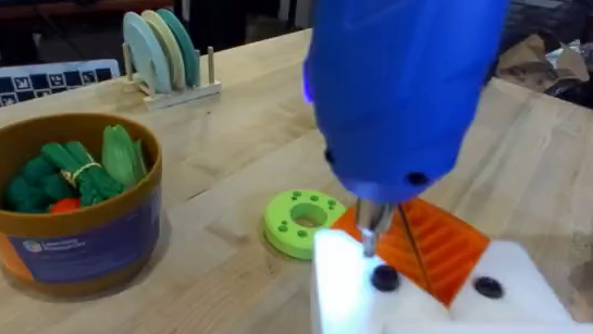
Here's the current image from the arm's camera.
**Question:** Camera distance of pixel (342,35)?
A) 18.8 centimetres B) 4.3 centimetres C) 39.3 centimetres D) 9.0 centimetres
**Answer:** D) 9.0 centimetres

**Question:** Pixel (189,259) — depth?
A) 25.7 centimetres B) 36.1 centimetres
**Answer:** B) 36.1 centimetres

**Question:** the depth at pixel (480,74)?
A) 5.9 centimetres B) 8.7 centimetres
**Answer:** B) 8.7 centimetres

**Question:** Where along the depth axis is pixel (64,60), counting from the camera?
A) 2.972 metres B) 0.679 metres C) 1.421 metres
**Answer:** C) 1.421 metres

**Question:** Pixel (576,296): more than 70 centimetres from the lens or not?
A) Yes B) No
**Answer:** B) No

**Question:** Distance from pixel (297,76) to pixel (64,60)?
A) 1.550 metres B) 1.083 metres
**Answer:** B) 1.083 metres

